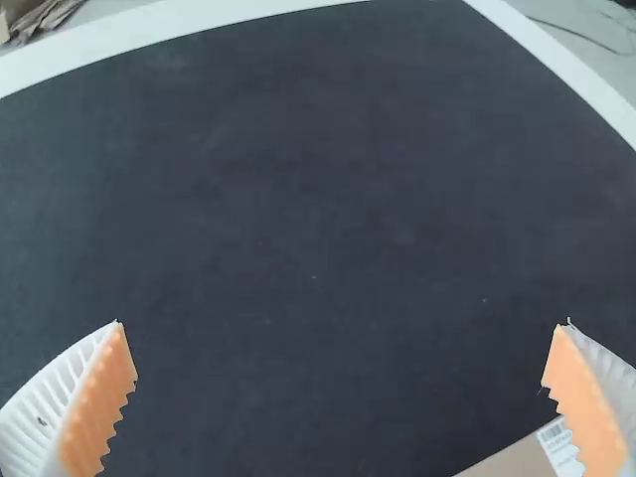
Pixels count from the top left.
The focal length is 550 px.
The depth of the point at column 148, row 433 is 38 cm.
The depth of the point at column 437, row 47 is 77 cm.
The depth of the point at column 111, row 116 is 60 cm.
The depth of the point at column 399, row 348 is 45 cm.
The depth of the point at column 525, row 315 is 49 cm.
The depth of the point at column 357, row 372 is 44 cm.
